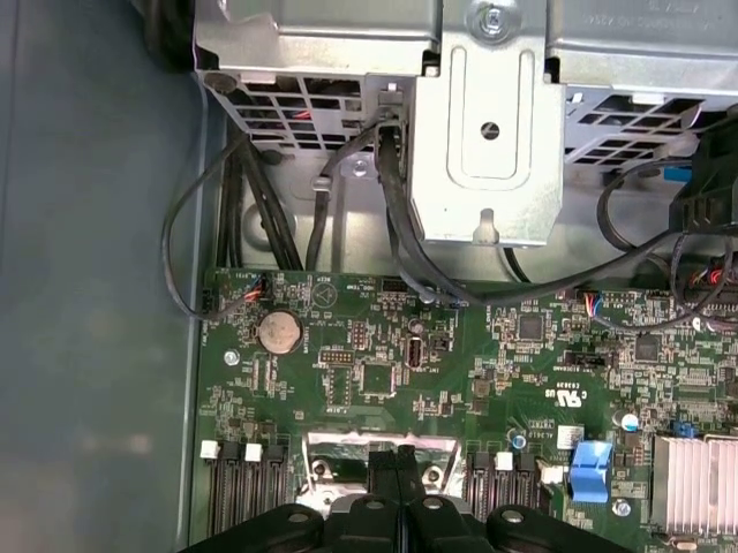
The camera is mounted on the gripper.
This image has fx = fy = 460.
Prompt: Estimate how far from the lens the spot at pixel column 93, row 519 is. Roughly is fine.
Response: 6 inches

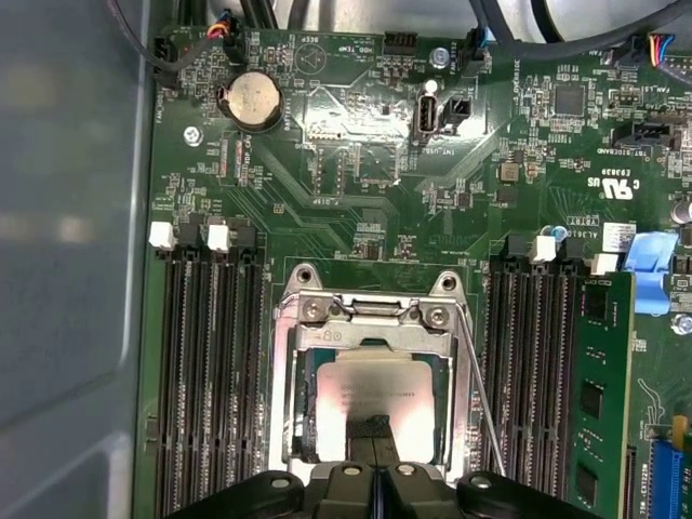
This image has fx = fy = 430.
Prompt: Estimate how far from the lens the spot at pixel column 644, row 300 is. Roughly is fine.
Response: 6 inches

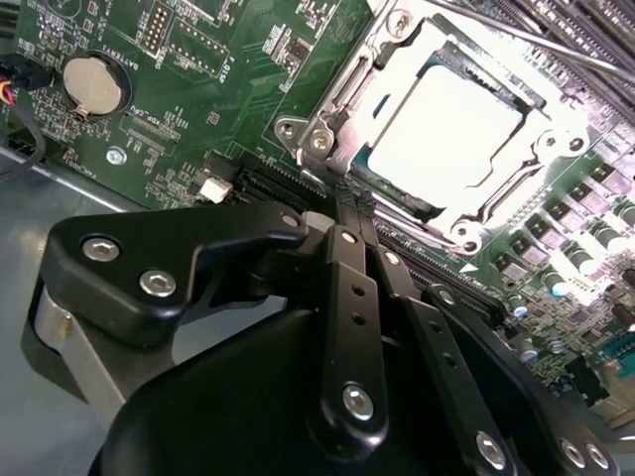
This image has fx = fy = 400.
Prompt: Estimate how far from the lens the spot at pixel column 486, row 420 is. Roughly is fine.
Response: 3 inches

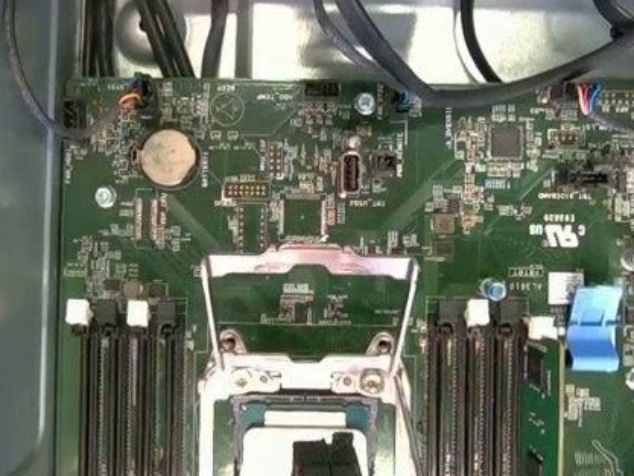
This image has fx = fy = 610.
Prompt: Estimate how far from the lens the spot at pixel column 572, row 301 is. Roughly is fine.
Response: 9 inches

